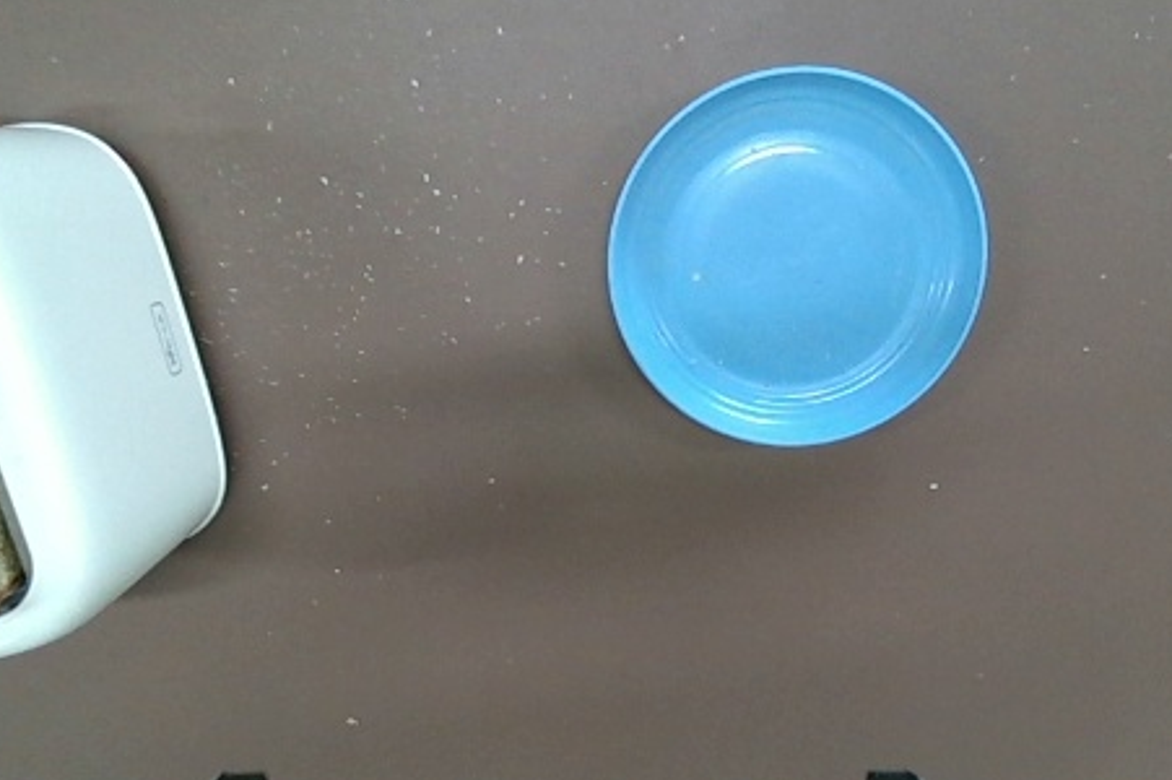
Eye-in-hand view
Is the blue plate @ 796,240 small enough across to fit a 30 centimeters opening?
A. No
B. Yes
B

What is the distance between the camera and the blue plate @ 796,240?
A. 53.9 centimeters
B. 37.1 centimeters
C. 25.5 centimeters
A

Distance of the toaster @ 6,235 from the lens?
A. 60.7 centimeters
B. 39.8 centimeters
B

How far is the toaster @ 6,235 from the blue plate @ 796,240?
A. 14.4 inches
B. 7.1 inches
A

